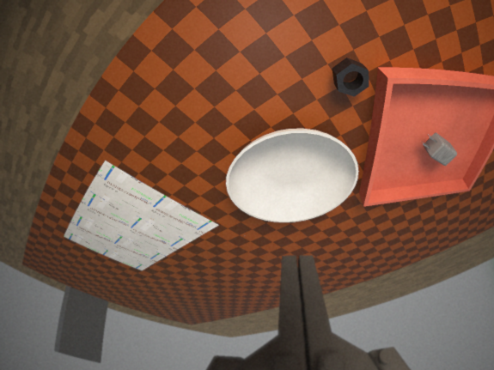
How far left or right of the fingertips is point (x=445, y=21)? Use a full sentence.
Relative to the jaws, the side-to-side position of point (x=445, y=21) is 16.5 cm to the right.
how much left or right till im lined up with the plug at (x=439, y=148)
Use a full sentence.
Taken left-right from the claw, the plug at (x=439, y=148) is located 20.3 cm to the right.
I need the distance between the fingertips and the nut at (x=354, y=84). Use a full sentence.
The nut at (x=354, y=84) is located 21.2 cm from the end effector's fingertips.
How far is the bowl at (x=292, y=175) from where the picture was taken? Use a full sentence.
The bowl at (x=292, y=175) sits 33.7 cm from the camera.
Along the line the hand is pointing, how far ahead of the fingertips does point (x=228, y=256) lie? Use a full sentence.
The remaining forward travel before the fingers are even with point (x=228, y=256) is 30.1 cm.
The tray at (x=431, y=114), left or right of the fingertips, and how much? Use a full sentence.
The off-center distance of the tray at (x=431, y=114) from the gripper centerline is 18.8 cm to the right.
what sideways move puts the gripper in line with the sheet of paper at (x=132, y=220)? Use a full sentence.
For the fingers to line up with the sheet of paper at (x=132, y=220), the hand should shift 24.8 cm to the left.
